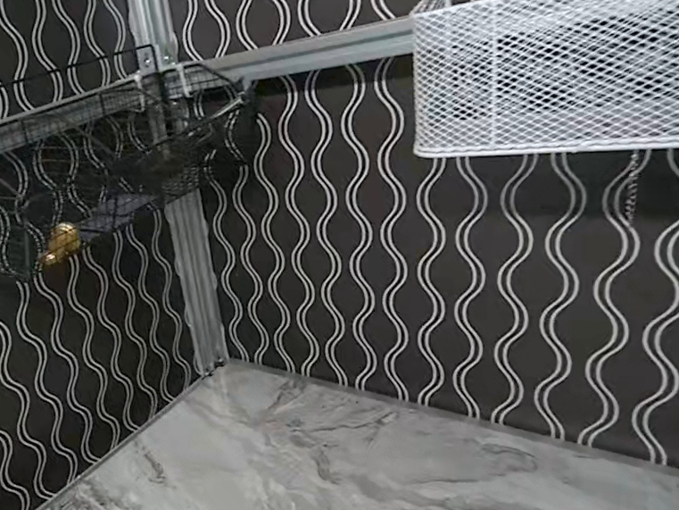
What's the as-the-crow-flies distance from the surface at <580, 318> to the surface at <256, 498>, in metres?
I'd say 0.364 m.
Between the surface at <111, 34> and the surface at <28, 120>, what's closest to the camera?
The surface at <28, 120> is closer.
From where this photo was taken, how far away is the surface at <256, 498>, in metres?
That's 0.629 m.
